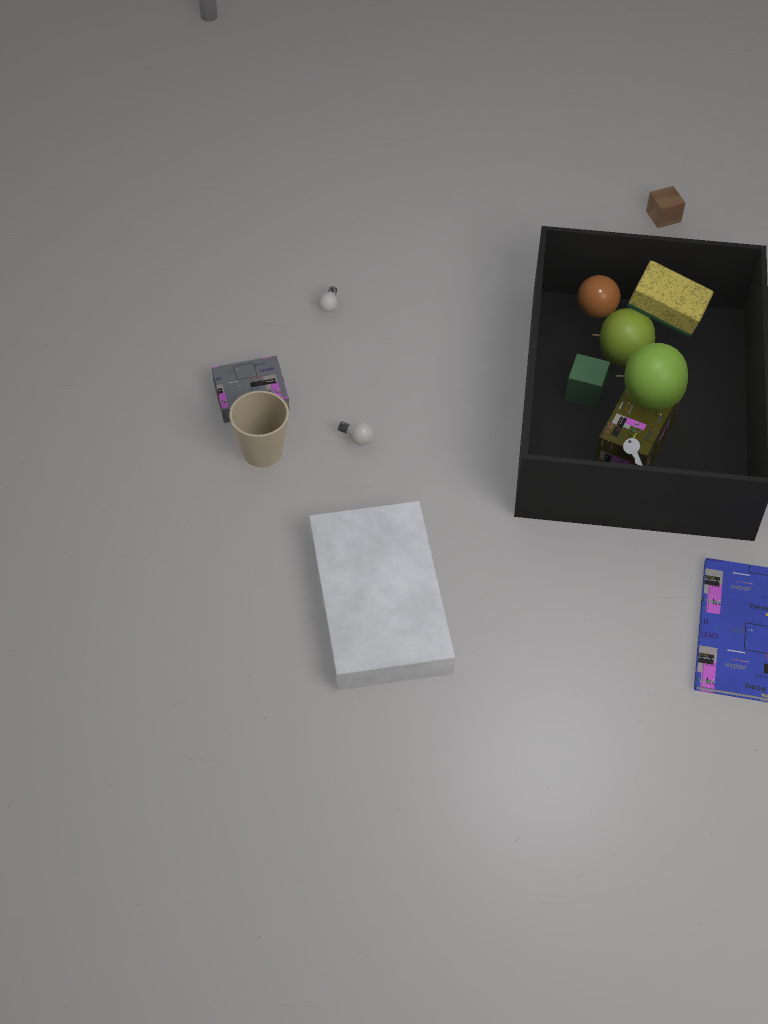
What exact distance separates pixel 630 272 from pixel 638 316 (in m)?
0.11

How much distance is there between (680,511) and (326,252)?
66.4 cm

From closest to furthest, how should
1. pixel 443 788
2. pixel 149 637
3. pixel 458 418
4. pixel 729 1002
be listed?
1. pixel 729 1002
2. pixel 443 788
3. pixel 149 637
4. pixel 458 418

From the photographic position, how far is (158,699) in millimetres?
1780

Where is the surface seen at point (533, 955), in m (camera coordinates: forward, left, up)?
(1.606, -0.156, -0.463)

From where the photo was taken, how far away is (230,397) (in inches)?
79.18

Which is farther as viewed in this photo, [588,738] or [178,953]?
[588,738]

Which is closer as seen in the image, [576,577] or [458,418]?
[576,577]

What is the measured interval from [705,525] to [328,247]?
2.280 ft

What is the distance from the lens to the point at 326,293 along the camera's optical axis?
83.75 inches

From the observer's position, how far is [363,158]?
2327mm

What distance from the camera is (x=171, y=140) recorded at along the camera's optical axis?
234.8 centimetres

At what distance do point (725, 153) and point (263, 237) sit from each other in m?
0.72

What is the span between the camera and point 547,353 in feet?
6.87

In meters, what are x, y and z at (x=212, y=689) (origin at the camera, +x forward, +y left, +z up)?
(1.789, 0.199, -0.206)

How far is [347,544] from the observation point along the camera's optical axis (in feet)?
6.12

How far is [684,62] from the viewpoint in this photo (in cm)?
246.7
